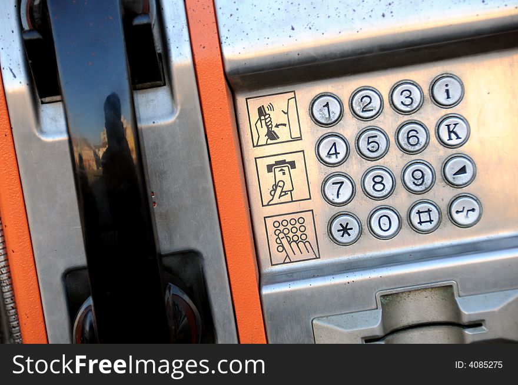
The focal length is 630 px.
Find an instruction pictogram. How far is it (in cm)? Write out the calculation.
Location: (282, 178)
Endpoints: (259, 183), (306, 173)
Apparent span = √((306 - 259)² + (183 - 173)²) = 48 px
Actual span ≈ 2.3 cm
Distance from the camera = focal length × actual span / apparent span = 630 × 2.3 / 48 = 30.2 cm
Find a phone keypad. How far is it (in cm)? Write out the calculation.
Location: (409, 172)
Endpoints: (336, 243), (461, 80)
Apparent span = √((461 - 336)² + (243 - 80)²) = 205 px
Actual span ≈ 9.5 cm
Distance from the camera = focal length × actual span / apparent span = 630 × 9.5 / 205 = 29.2 cm
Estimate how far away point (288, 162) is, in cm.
29.4
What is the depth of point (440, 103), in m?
0.29
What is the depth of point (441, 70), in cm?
29.0
